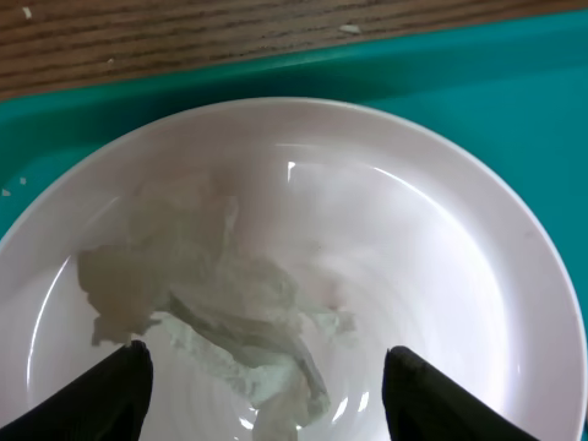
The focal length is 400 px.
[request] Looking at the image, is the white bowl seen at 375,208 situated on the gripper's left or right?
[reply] right
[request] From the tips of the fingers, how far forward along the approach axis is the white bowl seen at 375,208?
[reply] 40 mm
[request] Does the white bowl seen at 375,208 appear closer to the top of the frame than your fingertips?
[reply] yes
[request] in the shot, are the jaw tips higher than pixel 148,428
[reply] yes
